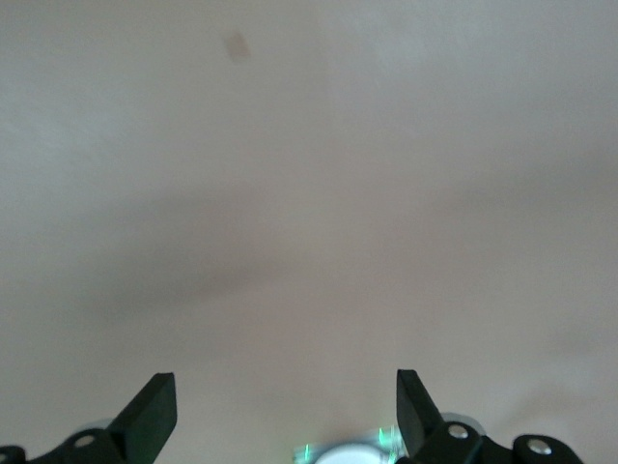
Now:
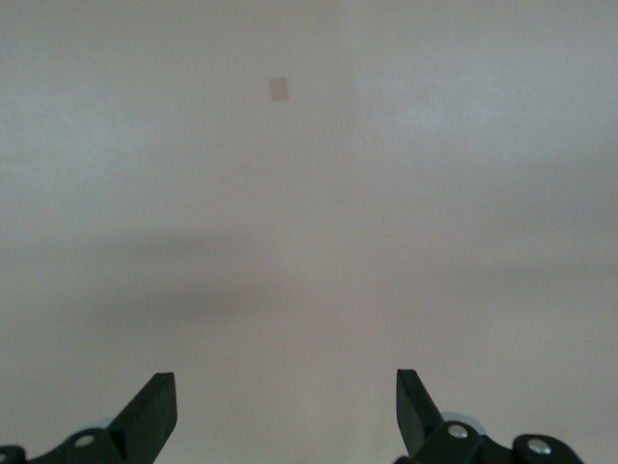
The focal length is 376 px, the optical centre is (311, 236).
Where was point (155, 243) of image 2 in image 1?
[140, 240]
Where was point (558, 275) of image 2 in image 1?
[568, 201]
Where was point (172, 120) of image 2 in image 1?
[126, 103]
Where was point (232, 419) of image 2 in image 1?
[256, 396]
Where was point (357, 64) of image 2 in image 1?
[322, 1]
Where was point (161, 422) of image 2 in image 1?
on the gripper
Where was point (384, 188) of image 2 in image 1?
[373, 139]
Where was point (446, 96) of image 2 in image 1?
[427, 22]
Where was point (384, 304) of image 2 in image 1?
[391, 261]
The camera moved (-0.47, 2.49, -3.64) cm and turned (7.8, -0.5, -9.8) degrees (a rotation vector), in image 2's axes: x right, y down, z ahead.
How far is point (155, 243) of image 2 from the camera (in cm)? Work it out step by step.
Match in image 1: (140, 240)
Lens distortion: small
With the camera's turn undone = (140, 240) rotated by (-7.8, 0.5, 9.8) degrees = (140, 262)
Disparity in y = 262 − 243 = 19 px
Pixels from centre = 262 − 236 = 26 px
Depth = (focal length × move down − pixels from centre × move ahead) ÷ disparity = (376 × 2.49 − 26 × (-3.64)) ÷ 19 = (936.24 − (-94.64)) ÷ 19 = 1030.88 ÷ 19 = 54.3 cm
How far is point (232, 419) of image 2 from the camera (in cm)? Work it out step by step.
Match in image 1: (256, 396)
Lens distortion: small
With the camera's turn undone = (256, 396) rotated by (-7.8, 0.5, 9.8) degrees = (223, 447)
Disparity in y = 447 − 419 = 28 px
Pixels from centre = 447 − 236 = 211 px
Depth = (focal length × move down − pixels from centre × move ahead) ÷ disparity = (376 × 2.49 − 211 × (-3.64)) ÷ 28 = (936.24 − (-768.04)) ÷ 28 = 1704.28 ÷ 28 = 60.9 cm
